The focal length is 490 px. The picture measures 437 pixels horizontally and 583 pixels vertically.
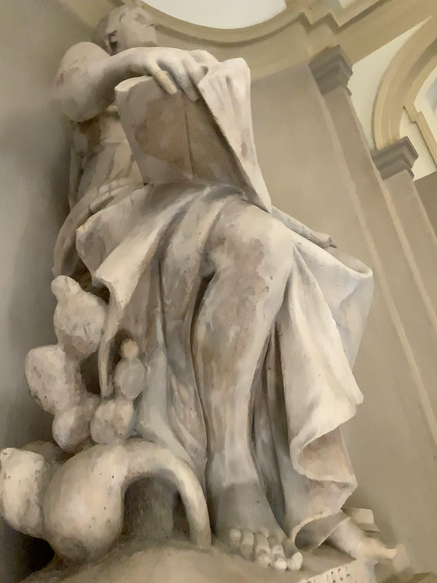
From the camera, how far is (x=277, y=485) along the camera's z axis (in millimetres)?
1617

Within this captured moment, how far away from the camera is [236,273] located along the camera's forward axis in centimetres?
144

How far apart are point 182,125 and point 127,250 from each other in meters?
0.47

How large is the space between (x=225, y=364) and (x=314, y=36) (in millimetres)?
3833

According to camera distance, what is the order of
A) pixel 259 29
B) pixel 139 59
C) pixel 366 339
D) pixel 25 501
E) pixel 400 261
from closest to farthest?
pixel 25 501, pixel 139 59, pixel 366 339, pixel 400 261, pixel 259 29

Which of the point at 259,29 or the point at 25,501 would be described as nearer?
the point at 25,501

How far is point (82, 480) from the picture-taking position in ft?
4.42

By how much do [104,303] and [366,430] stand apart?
207cm

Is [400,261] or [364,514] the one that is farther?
[400,261]

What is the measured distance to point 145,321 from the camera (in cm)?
158

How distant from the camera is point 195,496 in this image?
55.6 inches

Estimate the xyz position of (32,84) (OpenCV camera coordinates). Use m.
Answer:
(-1.06, -1.16, 2.74)

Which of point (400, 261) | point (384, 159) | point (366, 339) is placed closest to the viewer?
point (366, 339)

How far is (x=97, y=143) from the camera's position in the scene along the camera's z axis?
224 cm

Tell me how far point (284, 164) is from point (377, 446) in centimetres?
219

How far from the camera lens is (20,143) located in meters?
2.49

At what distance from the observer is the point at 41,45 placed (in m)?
2.97

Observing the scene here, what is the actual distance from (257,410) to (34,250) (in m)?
1.33

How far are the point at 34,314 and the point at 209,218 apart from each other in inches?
43.2

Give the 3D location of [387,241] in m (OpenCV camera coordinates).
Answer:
(1.20, -0.35, 3.49)

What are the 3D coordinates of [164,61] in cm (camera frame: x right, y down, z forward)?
(-17, -70, 150)

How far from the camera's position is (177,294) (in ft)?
4.91

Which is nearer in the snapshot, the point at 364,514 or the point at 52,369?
the point at 52,369
